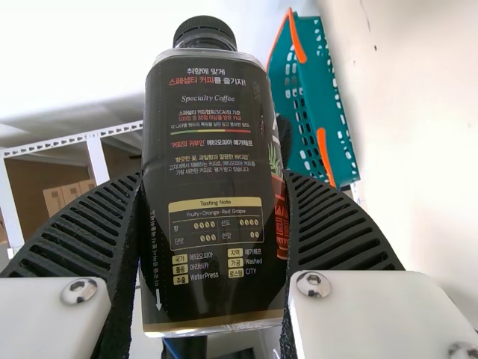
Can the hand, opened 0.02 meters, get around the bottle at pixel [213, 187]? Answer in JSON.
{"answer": false}
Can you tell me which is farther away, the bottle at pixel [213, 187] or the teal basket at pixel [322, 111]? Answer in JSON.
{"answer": "teal basket"}
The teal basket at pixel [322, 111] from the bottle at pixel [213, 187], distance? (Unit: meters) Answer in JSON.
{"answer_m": 0.480}
